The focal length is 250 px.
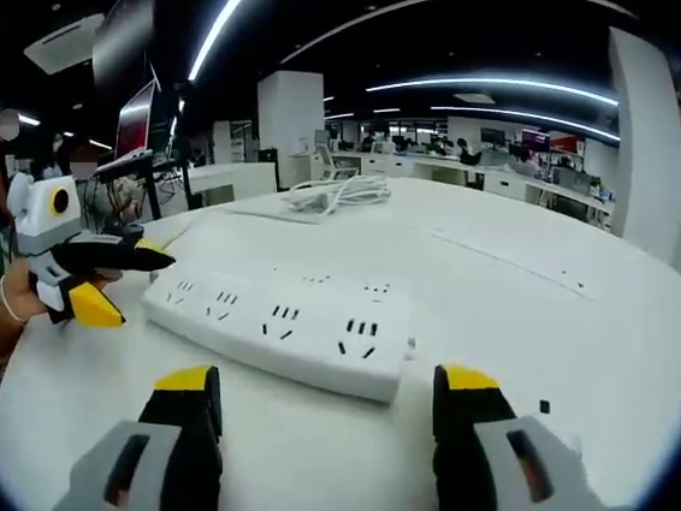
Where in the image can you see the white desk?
[570,333]

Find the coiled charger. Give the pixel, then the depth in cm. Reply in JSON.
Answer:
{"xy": [330, 196], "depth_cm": 44.2}

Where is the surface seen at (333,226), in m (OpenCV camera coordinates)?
(-0.010, -0.044, 0.386)

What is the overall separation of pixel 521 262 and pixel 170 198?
2.073 m

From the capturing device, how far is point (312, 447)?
91 millimetres

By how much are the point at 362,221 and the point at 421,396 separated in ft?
1.030

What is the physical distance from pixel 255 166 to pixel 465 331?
2.093 m

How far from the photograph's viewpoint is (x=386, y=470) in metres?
0.079

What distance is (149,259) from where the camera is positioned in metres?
0.198

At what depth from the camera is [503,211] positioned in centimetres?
51.3

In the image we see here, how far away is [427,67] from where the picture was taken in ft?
11.635

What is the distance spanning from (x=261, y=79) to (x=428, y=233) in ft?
17.966

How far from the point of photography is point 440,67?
11.209 feet

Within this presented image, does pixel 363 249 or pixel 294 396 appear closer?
pixel 294 396

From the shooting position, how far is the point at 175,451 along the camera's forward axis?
0.155 feet

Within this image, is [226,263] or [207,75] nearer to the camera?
[226,263]

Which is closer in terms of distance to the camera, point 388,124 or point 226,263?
point 226,263

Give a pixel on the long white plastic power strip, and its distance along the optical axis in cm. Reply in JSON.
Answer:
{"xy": [280, 319], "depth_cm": 13.6}

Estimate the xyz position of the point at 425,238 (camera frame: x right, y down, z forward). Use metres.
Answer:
(0.116, -0.023, 0.332)

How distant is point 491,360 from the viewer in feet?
0.438
